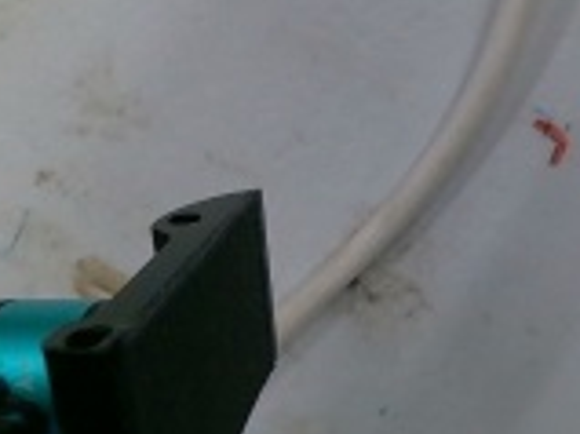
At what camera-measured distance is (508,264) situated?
17.9 centimetres

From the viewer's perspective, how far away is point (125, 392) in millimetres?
73

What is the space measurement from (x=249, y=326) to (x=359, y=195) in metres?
0.09

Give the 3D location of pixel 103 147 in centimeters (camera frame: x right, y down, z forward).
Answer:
(-4.2, -1.6, 20.2)

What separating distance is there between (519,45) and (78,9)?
102 millimetres

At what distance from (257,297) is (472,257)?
0.285 ft

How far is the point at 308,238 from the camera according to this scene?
7.51 inches

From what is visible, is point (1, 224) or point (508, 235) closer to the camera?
point (508, 235)

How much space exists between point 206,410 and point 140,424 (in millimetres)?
15

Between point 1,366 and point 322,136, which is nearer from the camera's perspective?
point 1,366

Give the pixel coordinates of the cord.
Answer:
(483,82)

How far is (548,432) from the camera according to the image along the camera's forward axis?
180mm

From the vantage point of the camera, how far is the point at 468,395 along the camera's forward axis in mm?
184

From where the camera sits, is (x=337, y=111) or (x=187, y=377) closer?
(x=187, y=377)

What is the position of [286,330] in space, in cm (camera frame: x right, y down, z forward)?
(0.0, 2.7, 19.1)

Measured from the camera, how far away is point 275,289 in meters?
0.19

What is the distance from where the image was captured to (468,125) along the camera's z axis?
0.574 feet

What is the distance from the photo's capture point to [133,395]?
0.07m
